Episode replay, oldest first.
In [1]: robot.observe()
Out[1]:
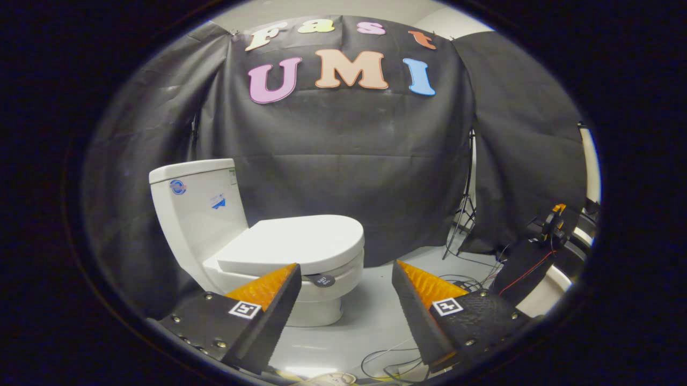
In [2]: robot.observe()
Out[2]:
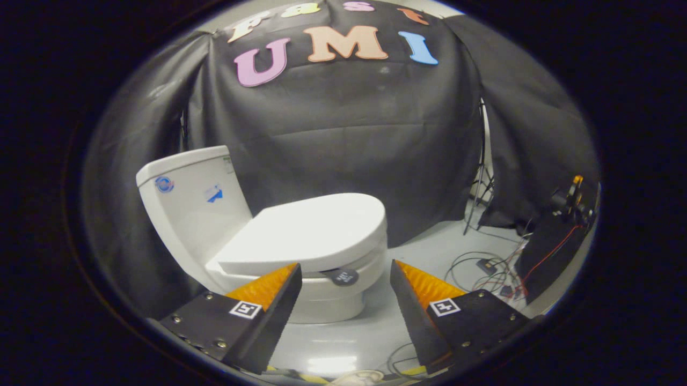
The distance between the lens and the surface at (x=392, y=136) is 27in.
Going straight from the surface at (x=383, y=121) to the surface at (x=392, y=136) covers 3in.
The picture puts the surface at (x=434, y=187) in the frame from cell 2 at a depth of 31in.
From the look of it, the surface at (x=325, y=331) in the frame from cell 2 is 18in from the camera.
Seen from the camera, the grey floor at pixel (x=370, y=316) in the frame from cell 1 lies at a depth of 23in.
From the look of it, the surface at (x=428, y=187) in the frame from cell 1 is 33in from the camera.
